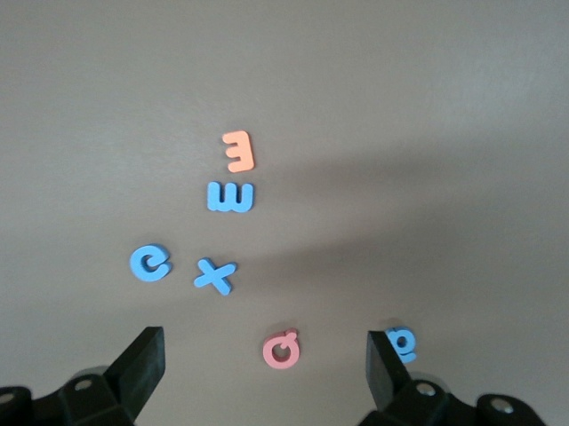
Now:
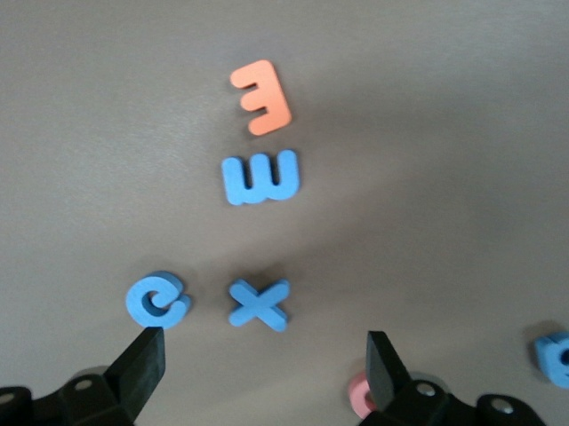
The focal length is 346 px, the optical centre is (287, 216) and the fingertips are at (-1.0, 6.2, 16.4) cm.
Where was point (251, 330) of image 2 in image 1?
[206, 291]
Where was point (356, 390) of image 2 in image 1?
[266, 344]
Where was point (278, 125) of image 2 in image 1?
[245, 168]
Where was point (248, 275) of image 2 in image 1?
[211, 255]
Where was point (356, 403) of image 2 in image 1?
[265, 354]
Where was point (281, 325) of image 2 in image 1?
[226, 291]
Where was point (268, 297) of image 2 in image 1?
[221, 272]
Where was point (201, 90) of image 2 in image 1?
[203, 140]
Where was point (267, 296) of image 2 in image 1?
[220, 271]
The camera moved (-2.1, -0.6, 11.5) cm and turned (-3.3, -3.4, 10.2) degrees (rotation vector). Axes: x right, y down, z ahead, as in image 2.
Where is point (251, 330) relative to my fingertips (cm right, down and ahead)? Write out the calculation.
Same point in image 1: (206, 291)
Lens distortion: small
Without the rotation = (206, 291) rotated by (3.3, 3.4, -10.2) degrees = (241, 281)
Disparity in y = 281 - 330 = -49 px
Pixels from centre = 281 - 216 = 65 px
Depth = (focal length * move down - pixels from centre * move ahead) / disparity = (346 * (-0.6) - 65 * 11.5) / (-49) = (-207.6 - 747.5) / (-49) = -955.1 / (-49) = 19.5 cm
Right of the camera = (x - centre x) * depth / focal length = (251 - 287) * 19.5 / 346 = -2.0 cm
Down from the camera = (y - centre y) * depth / focal length = (330 - 216) * 19.5 / 346 = 6.4 cm
From the fingertips = (right, down, depth) - fingertips = (-2.0, 6.4, 19.5) - (-1.0, 6.2, 16.4) = (-1.0, 0.2, 3.1) cm
Between the fingers? no
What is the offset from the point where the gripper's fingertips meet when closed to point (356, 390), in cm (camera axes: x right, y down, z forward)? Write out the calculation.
Same point in image 1: (266, 344)
Lens distortion: small
Without the rotation = (266, 344) rotated by (3.3, 3.4, -10.2) degrees = (307, 322)
Disparity in y = 322 - 390 = -68 px
Pixels from centre = 322 - 216 = 106 px
Depth = (focal length * move down - pixels from centre * move ahead) / disparity = (346 * (-0.6) - 106 * 11.5) / (-68) = (-207.6 - 1219) / (-68) = -1426.6 / (-68) = 21.0 cm
Right of the camera = (x - centre x) * depth / focal length = (356 - 287) * 21.0 / 346 = 4.2 cm
Down from the camera = (y - centre y) * depth / focal length = (390 - 216) * 21.0 / 346 = 10.6 cm
From the fingertips = (right, down, depth) - fingertips = (4.2, 10.6, 21.0) - (-1.0, 6.2, 16.4) = (5.2, 4.4, 4.6) cm
Between the fingers? no
